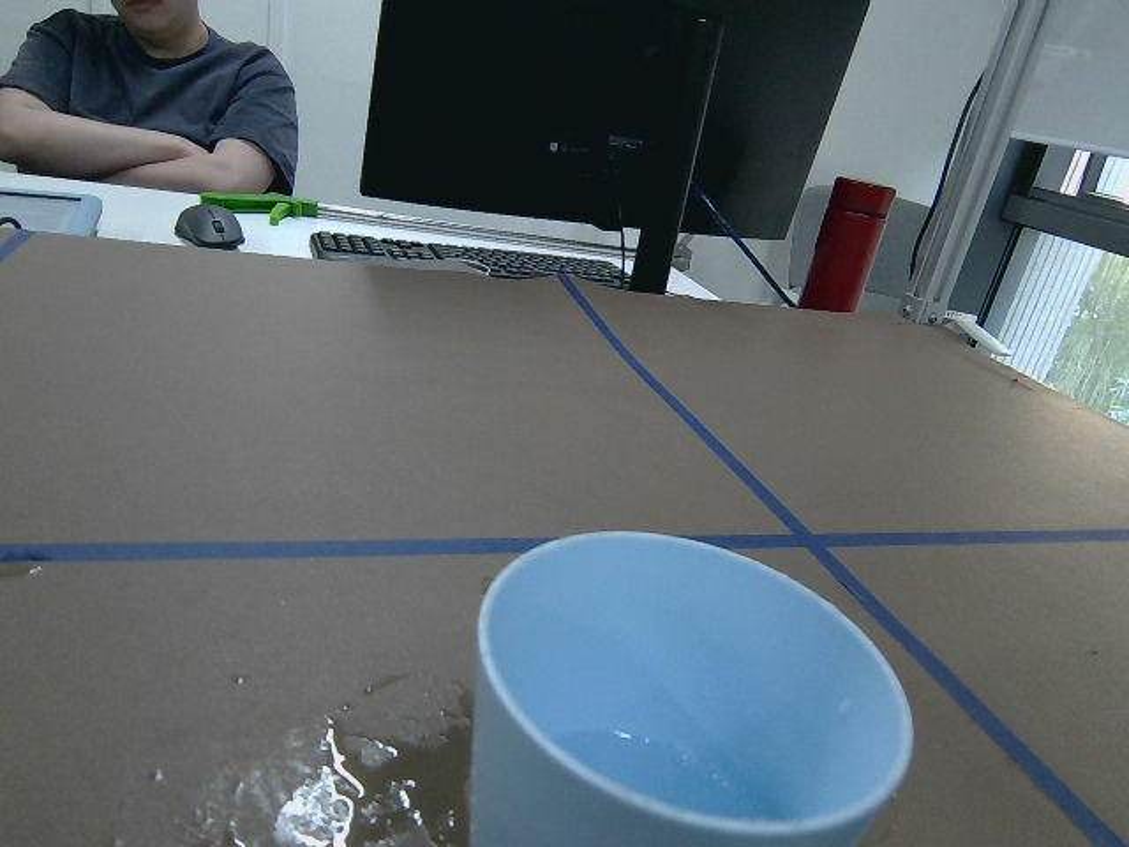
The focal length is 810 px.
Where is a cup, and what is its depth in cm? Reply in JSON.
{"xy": [690, 706], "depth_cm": 18.5}
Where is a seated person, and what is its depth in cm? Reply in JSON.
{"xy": [149, 97], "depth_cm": 137.6}
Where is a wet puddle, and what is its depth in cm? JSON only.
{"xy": [318, 794], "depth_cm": 20.4}
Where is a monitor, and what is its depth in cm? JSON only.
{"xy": [600, 104], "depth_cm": 79.5}
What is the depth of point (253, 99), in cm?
140.6
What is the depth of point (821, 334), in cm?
71.4
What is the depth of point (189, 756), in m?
0.208
